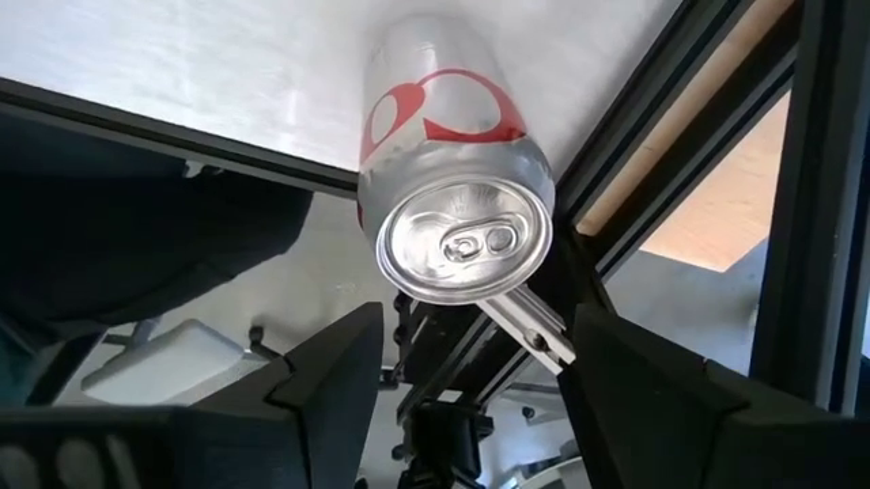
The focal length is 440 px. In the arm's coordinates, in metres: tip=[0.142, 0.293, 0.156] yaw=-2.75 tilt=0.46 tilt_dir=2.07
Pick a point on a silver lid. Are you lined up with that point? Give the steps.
Silver lid: at (466, 235)
Going straight down, the gripper lands at: (466, 225)
Gap right in the picture ≈ 0.000 m
Gap up in the picture ≈ -0.004 m
Picture right, in the arm's axes = (cos(yaw), sin(yaw)) = (cos(-2.75), sin(-2.75)) = (-0.924, -0.382)
Picture up, in the arm's axes = (-sin(yaw), cos(yaw)) = (0.382, -0.924)
Move = gap right · picture right + gap up · picture up = 0.000 · (-0.924, -0.382) + (-0.004) · (0.382, -0.924) = (-0.002, 0.004) m
New position = tip + move = (0.142, 0.293) + (-0.002, 0.004) = (0.140, 0.297) m
Distance to move = √((-0.002)² + 0.004²) = 0.004 m
Lined up (within 0.02 m)? 0.004 < 0.02, so yes
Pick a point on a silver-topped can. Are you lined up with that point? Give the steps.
Silver-topped can: at (457, 192)
Going straight down, the gripper lands at: (466, 225)
Gap right in the picture ≈ -0.003 m
Gap up in the picture ≈ 0.011 m
Picture right, in the arm's axes = (cos(yaw), sin(yaw)) = (cos(-2.75), sin(-2.75)) = (-0.924, -0.382)
Picture up, in the arm's axes = (-sin(yaw), cos(yaw)) = (0.382, -0.924)
Move = gap right · picture right + gap up · picture up = -0.003 · (-0.924, -0.382) + 0.011 · (0.382, -0.924) = (0.007, -0.009) m
New position = tip + move = (0.142, 0.293) + (0.007, -0.009) = (0.149, 0.284) m
Distance to move = √(0.007² + (-0.009)²) = 0.011 m
Lined up (within 0.02 m)? 0.011 < 0.02, so yes
